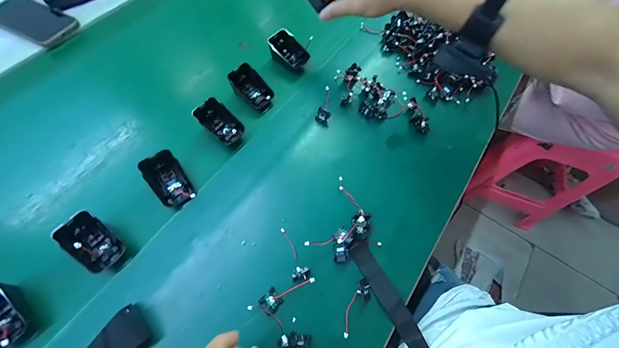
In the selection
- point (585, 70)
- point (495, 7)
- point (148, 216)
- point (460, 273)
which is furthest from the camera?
point (460, 273)

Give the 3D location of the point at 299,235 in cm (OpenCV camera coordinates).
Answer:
(-1.2, 7.9, 34.6)

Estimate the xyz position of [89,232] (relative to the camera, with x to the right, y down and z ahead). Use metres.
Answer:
(-0.263, 0.071, 0.320)

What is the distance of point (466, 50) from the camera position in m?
0.336

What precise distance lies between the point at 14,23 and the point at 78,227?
1.545 feet

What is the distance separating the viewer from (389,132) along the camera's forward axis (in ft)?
1.415

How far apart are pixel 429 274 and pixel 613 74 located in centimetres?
35.6

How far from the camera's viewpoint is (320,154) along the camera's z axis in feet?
1.298

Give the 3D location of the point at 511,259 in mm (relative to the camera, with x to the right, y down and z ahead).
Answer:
(820, 346, 1084)

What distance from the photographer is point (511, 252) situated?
3.600 feet

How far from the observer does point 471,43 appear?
326mm

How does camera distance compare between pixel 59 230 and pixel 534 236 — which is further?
pixel 534 236

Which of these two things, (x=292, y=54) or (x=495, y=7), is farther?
(x=292, y=54)

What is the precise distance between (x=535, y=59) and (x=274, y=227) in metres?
0.356

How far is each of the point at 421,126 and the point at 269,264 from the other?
1.008 feet

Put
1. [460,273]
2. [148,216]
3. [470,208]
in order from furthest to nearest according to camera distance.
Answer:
1. [470,208]
2. [460,273]
3. [148,216]

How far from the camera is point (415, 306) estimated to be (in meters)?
0.433

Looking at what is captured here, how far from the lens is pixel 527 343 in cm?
26.9

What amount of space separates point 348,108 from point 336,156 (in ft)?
0.310

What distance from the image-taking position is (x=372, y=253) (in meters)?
0.346

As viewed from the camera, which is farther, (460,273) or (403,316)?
(460,273)

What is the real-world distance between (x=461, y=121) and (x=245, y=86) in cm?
35.4

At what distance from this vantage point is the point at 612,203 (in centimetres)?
105.0
